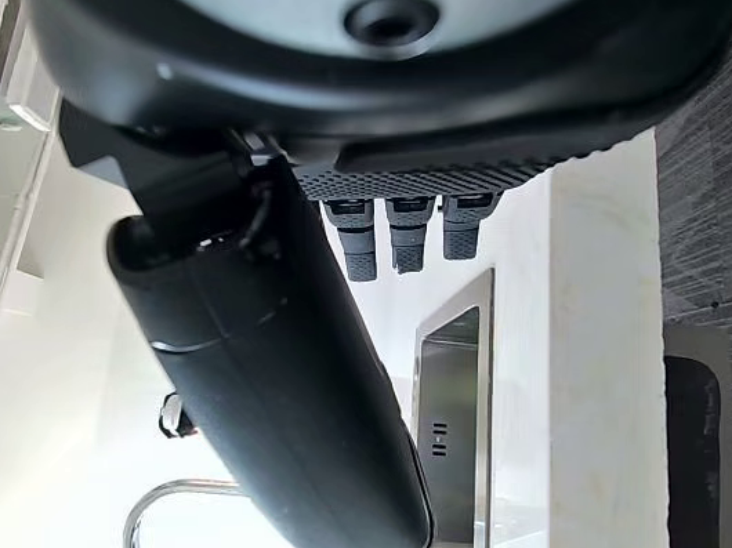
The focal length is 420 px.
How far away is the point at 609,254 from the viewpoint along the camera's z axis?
0.209 metres

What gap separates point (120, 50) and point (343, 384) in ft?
0.174

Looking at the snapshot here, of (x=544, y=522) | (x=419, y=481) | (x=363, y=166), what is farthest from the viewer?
(x=544, y=522)

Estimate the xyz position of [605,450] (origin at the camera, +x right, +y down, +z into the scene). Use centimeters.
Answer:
(11.1, 8.2, 19.0)

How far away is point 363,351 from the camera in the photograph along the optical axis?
7.3 centimetres

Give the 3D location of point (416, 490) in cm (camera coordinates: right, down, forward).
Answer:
(1.1, 4.7, 8.8)

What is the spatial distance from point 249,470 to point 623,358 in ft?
0.629

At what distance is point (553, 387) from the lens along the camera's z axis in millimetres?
197

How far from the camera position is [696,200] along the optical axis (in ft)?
3.450

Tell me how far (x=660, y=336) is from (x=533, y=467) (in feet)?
0.284

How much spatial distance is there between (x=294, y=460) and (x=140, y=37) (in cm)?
6.3

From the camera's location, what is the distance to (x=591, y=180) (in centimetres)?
21.8

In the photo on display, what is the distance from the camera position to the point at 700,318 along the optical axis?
1.003 meters

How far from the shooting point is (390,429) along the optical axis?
7.8 cm

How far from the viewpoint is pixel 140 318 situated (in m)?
0.059

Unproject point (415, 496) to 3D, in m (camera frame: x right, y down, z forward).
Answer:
(0.011, 0.048, 0.087)

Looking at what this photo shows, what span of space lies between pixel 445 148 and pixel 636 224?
0.640 feet

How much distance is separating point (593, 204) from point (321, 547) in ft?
0.666

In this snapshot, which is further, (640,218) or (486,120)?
(640,218)

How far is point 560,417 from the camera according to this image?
0.194 m

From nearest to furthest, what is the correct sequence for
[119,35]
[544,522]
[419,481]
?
[119,35] < [419,481] < [544,522]

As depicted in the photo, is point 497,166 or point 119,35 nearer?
point 119,35

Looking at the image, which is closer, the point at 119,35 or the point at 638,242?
the point at 119,35
